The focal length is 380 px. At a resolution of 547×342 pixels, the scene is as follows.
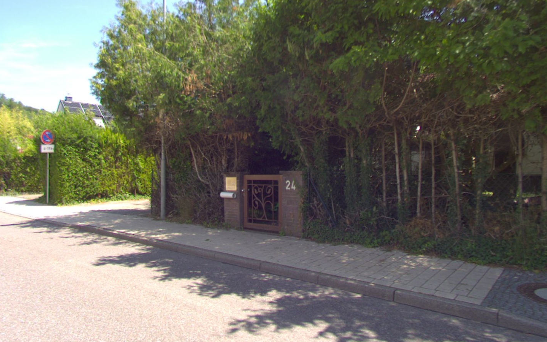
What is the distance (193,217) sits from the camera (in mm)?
9762

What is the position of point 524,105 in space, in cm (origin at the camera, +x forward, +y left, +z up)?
(476, -305, 78)

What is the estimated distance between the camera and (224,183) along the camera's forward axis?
8834 mm

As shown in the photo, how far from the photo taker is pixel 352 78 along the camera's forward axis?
21.1 feet

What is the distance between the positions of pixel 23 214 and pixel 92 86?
18.6ft

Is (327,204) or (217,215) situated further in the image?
(217,215)

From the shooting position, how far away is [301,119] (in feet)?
23.1

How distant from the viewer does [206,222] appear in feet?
30.5

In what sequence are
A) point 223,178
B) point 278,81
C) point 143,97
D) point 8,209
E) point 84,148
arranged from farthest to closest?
point 84,148 > point 8,209 > point 143,97 > point 223,178 > point 278,81

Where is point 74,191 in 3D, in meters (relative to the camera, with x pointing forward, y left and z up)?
(15.26, 8.07, -0.82)

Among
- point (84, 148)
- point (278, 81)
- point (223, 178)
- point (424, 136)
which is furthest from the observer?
point (84, 148)

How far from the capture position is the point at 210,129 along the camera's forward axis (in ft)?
27.8

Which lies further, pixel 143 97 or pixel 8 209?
pixel 8 209

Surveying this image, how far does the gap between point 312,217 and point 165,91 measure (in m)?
4.37

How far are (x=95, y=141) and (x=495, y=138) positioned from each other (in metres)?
14.7

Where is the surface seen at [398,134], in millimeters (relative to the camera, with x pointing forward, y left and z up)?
(6602, -2128, 607)

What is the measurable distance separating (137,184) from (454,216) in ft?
46.5

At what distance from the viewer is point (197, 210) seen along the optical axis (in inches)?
381

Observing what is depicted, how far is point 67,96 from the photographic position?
124ft

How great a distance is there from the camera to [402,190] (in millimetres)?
7148

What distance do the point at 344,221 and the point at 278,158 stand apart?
234 inches

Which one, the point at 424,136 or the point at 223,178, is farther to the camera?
the point at 223,178

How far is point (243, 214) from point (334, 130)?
292 cm
